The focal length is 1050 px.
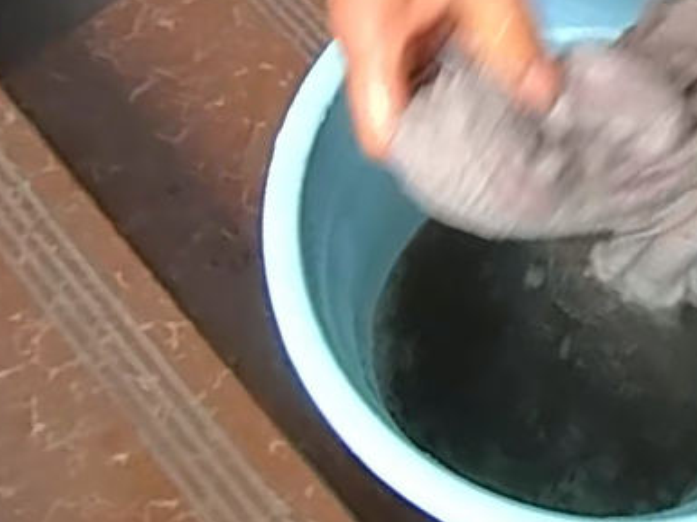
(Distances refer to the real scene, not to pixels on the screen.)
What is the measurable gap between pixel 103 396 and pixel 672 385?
0.354m

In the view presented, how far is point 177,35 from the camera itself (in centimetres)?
87.6

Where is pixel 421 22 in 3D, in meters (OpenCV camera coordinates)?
(0.025, -0.079, 0.347)

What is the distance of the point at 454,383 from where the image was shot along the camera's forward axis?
2.208 feet

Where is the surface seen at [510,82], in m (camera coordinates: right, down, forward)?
(0.054, -0.059, 0.344)

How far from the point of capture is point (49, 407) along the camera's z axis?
640 millimetres

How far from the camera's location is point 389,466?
47.2cm

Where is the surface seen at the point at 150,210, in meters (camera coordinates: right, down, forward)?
(-0.152, -0.039, 0.828)

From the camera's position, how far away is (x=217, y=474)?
2.031 feet

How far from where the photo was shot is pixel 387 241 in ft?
2.259

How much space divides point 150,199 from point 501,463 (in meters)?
0.352

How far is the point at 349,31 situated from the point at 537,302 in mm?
371

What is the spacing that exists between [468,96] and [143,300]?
0.368 m

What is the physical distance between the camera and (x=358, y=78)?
0.352 metres

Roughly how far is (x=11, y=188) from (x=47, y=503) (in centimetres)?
20.6

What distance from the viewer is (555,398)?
2.173 ft

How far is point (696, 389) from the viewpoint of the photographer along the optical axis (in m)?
0.666
